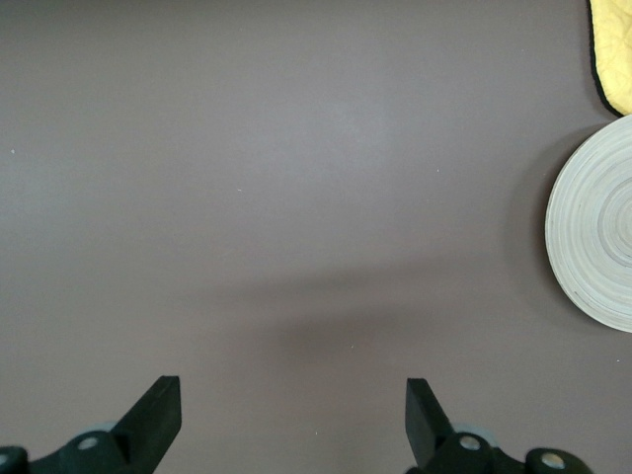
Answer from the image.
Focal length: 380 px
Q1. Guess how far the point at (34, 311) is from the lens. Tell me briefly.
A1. Roughly 581 mm from the viewpoint.

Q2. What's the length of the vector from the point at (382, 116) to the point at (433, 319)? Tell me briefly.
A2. ~296 mm

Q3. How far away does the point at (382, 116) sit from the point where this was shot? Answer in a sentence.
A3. The point at (382, 116) sits about 520 mm away.

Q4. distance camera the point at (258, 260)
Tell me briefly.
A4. Approximately 552 mm.

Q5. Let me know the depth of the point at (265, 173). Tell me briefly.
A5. 536 mm, roughly.

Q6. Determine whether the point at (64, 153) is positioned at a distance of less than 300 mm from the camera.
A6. No

